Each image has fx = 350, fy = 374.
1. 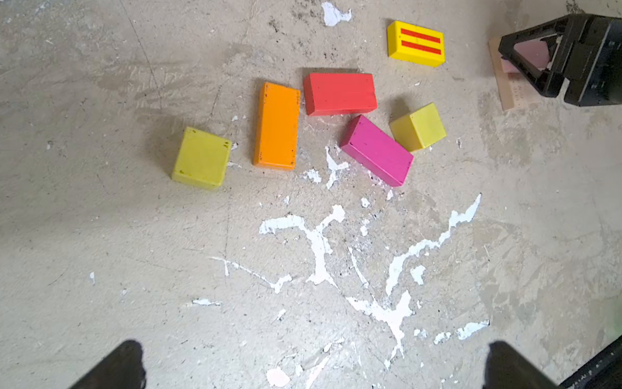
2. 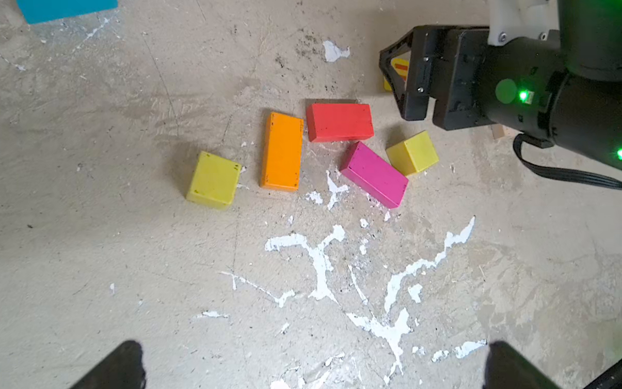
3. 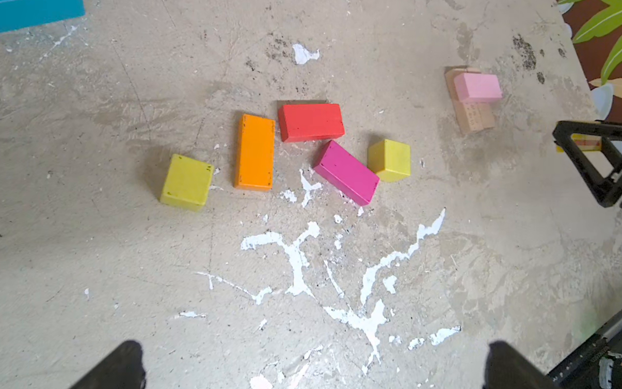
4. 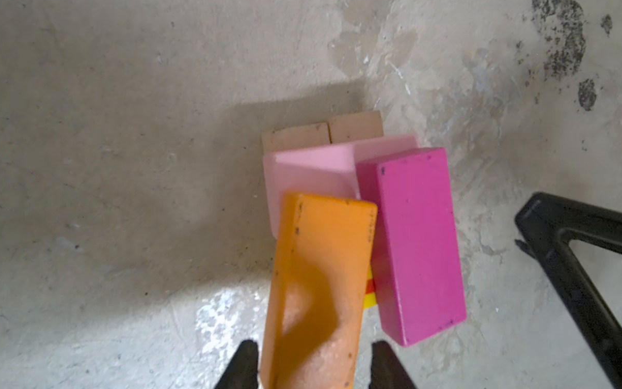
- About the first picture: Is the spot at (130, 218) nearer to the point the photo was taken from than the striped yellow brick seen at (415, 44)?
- yes
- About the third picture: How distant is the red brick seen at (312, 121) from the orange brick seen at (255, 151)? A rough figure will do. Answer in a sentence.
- The red brick seen at (312, 121) lies at a distance from the orange brick seen at (255, 151) of about 0.06 metres.
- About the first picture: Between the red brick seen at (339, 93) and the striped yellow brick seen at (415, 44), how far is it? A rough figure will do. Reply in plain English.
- Straight-line distance, the striped yellow brick seen at (415, 44) to the red brick seen at (339, 93): 0.10 metres.
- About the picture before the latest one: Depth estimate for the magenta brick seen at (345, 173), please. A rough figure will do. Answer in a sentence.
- Along the camera's viewing axis, the magenta brick seen at (345, 173) is 0.32 metres out.
